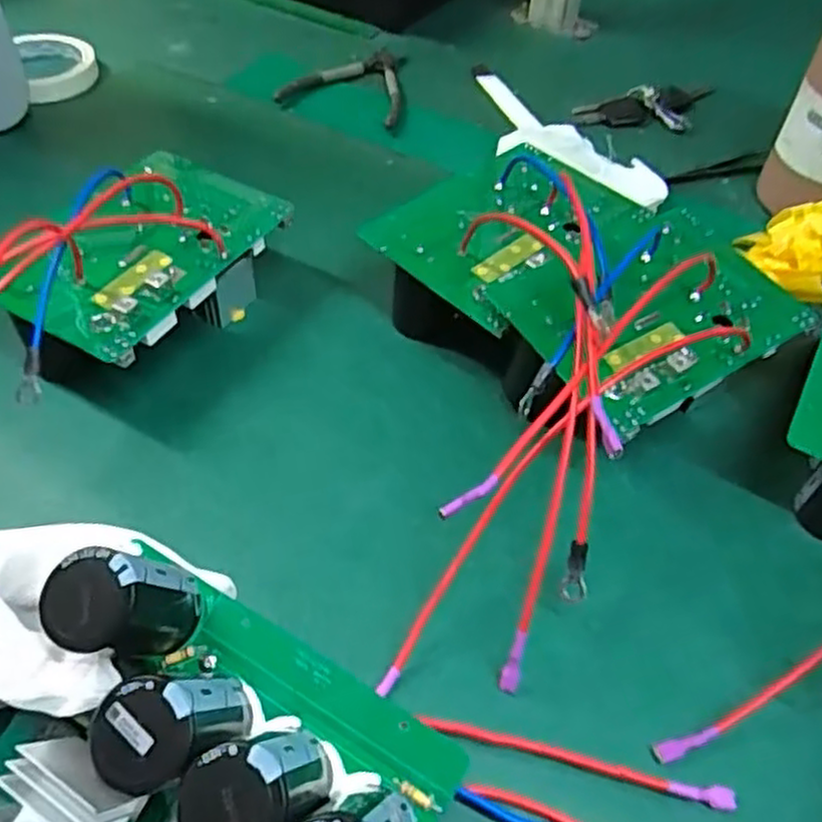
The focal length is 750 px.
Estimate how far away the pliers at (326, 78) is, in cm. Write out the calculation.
Opposite edges: (273, 93), (398, 123)
Physical size across the line of sight ~ 11.5 cm
Size in pixels = sqrt((398 - 273)**2 + (123 - 93)**2) = 129 px
Distance = focal length * physical size / size in pixels = 750 * 11.5 / 129 = 66.9 cm
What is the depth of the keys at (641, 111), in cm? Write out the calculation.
Opposite edges: (571, 119), (712, 91)
Physical size across the line of sight ~ 12.8 cm
Size in pixels = sqrt((712 - 571)**2 + (119 - 91)**2) = 144 px
Distance = focal length * physical size / size in pixels = 750 * 12.8 / 144 = 66.7 cm
